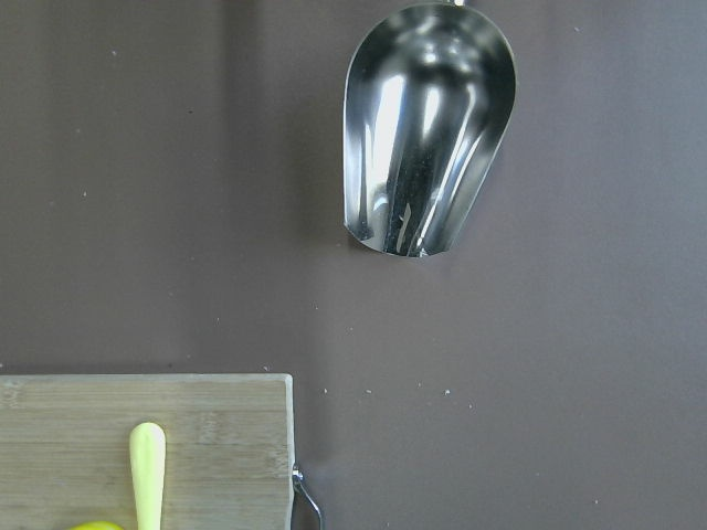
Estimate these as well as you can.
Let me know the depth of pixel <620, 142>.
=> about 324 millimetres
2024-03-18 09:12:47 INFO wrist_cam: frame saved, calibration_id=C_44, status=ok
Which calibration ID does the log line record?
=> C_44
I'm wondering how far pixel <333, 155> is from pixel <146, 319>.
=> about 168 millimetres
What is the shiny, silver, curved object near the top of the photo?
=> It is a metal scoop, lying with its open side facing up.
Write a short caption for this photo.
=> Kitchen items on a brown tabletop
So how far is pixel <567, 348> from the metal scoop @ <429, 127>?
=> about 168 millimetres
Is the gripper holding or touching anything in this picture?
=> No, nothing that can be seen.
